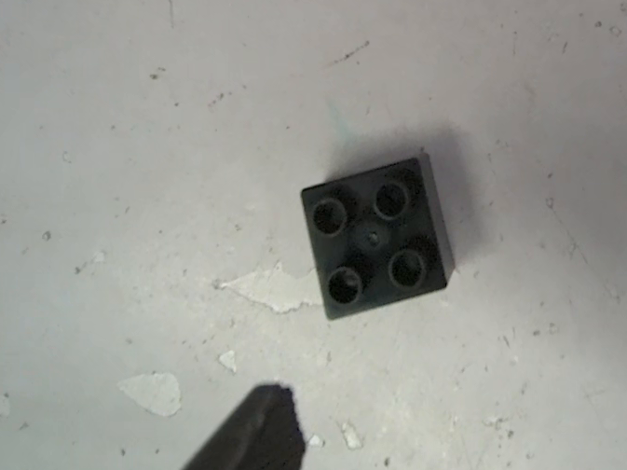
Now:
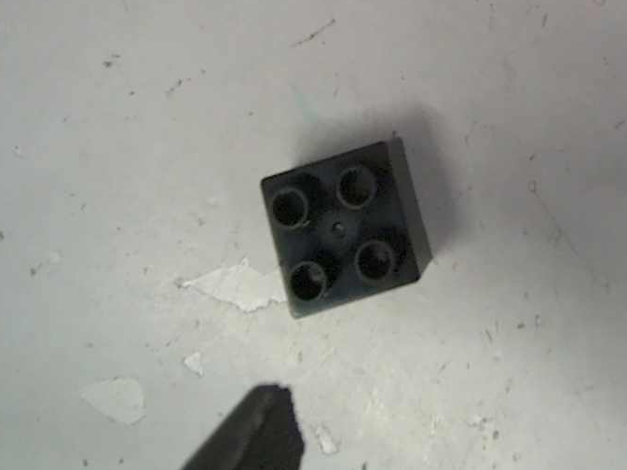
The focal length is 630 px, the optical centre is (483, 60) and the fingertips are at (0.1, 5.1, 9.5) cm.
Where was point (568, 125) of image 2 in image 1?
[585, 146]
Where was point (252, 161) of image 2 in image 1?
[287, 172]
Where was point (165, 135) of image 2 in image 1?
[207, 145]
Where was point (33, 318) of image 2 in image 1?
[76, 314]
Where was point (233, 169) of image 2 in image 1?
[269, 179]
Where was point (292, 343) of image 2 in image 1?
[321, 344]
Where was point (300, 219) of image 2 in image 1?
[338, 228]
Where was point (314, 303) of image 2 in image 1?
[349, 306]
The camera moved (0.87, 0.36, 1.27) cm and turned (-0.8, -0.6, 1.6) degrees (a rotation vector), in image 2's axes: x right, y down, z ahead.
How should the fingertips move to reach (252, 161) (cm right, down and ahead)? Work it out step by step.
Same point in image 1: (287, 172)
Lens distortion: small
With the camera's turn undone = (287, 172) rotated by (0.8, 0.6, -1.6) degrees = (298, 168)
Shift in x = 298 − 252 = 46 px
Pixels from centre = 298 − 483 = -185 px
Depth = (focal length × move right − pixels from centre × move ahead) ÷ shift = (630 × 0.87 − (-185) × 1.27) ÷ 46 = (548.1 − (-234.95)) ÷ 46 = 783.05 ÷ 46 = 17.0 cm
Right of the camera = (x − centre x) × depth ÷ focal length = (252 − 483) × 17.0 ÷ 630 = -6.2 cm
Down from the camera = (y − centre y) × depth ÷ focal length = (161 − 60) × 17.0 ÷ 630 = 2.7 cm
Offset = (right, down, depth) − fingertips = (-6.2, 2.7, 17.0) − (0.1, 5.1, 9.5) = (-6.3, -2.4, 7.5) cm
Is that point where the fingertips would close? no
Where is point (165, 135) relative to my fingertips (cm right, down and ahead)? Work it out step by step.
Same point in image 1: (207, 145)
Lens distortion: small
With the camera's turn undone = (207, 145) rotated by (0.8, 0.6, -1.6) degrees = (218, 143)
Shift in x = 218 − 165 = 53 px
Pixels from centre = 218 − 483 = -265 px
Depth = (focal length × move right − pixels from centre × move ahead) ÷ shift = (630 × 0.87 − (-265) × 1.27) ÷ 53 = (548.1 − (-336.55)) ÷ 53 = 884.65 ÷ 53 = 16.7 cm
Right of the camera = (x − centre x) × depth ÷ focal length = (165 − 483) × 16.7 ÷ 630 = -8.4 cm
Down from the camera = (y − centre y) × depth ÷ focal length = (135 − 60) × 16.7 ÷ 630 = 2.0 cm
Offset = (right, down, depth) − fingertips = (-8.4, 2.0, 16.7) − (0.1, 5.1, 9.5) = (-8.5, -3.1, 7.2) cm
Is that point where the fingertips would close? no
